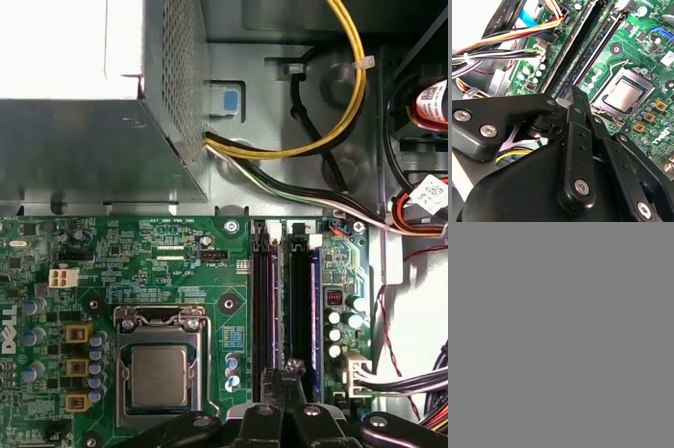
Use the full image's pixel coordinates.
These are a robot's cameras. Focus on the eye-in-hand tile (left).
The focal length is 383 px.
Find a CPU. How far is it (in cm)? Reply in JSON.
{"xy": [158, 376], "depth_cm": 20.5}
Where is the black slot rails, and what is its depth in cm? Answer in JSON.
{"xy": [300, 298], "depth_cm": 20.6}
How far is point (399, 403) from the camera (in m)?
0.22
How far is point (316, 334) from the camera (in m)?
0.20
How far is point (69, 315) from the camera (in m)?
0.21
